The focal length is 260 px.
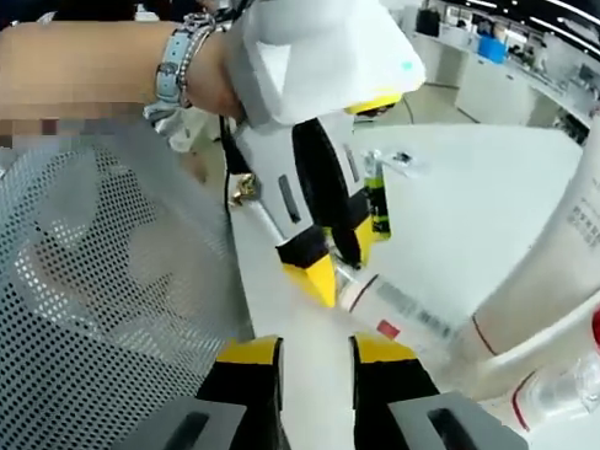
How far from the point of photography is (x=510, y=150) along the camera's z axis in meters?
0.383

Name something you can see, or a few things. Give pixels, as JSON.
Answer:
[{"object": "mesh basket", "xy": [80, 327]}]

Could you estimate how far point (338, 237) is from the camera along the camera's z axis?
18.8 cm

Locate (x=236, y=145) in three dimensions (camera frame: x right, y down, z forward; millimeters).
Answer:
(-31, -38, 118)

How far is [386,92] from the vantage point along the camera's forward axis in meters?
0.086

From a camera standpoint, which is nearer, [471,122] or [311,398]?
[311,398]

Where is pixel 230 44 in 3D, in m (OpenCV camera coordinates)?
(-0.033, -0.082, 0.095)

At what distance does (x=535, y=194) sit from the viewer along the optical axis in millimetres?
293

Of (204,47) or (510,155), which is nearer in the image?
(204,47)

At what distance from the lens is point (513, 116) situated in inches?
65.90

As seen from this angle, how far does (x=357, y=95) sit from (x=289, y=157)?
0.188ft

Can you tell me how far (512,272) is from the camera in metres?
0.117

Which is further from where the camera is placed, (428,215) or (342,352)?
(428,215)

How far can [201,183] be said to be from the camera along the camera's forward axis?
0.259 meters

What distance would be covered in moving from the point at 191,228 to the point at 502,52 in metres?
3.137

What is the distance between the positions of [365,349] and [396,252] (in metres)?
0.161

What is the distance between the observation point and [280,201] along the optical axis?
0.134 m

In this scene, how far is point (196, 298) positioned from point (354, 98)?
0.176m
